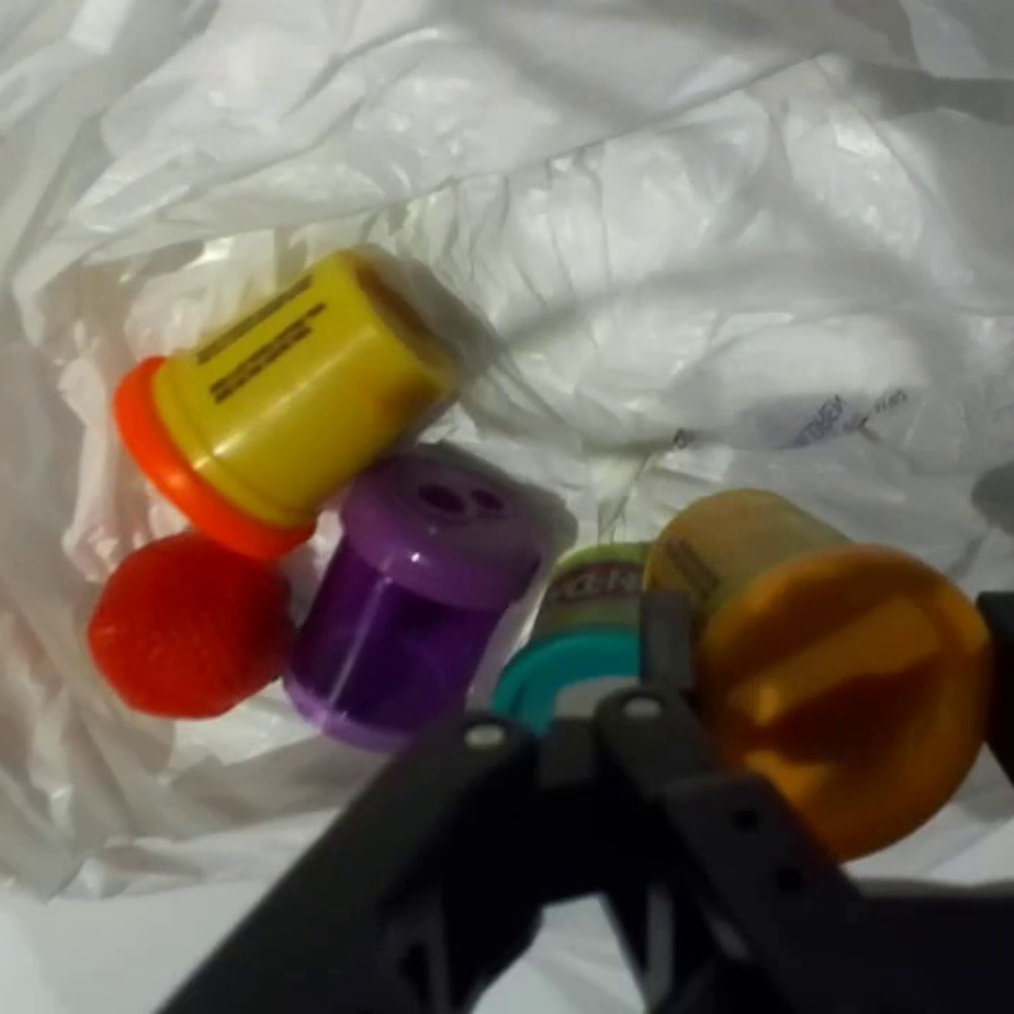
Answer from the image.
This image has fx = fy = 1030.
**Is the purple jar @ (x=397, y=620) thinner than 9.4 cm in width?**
yes

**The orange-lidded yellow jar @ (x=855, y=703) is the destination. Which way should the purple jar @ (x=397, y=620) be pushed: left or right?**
right

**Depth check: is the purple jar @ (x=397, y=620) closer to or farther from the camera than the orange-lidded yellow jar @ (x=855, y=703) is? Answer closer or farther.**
farther

